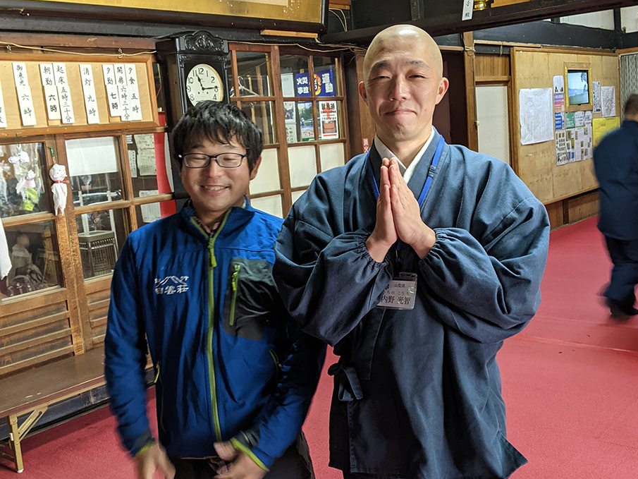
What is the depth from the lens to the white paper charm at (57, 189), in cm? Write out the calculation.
Edges: (55, 163), (62, 215)
Physical size parallel to the image plane ≈ 28.9 cm
Apparent size = √((62 − 55)² + (215 − 163)²) = 52 px
Focal length ≈ 680 px
Distance from the camera = focal length × physical size / apparent size = 680 × 28.9 / 52 = 377.9 cm
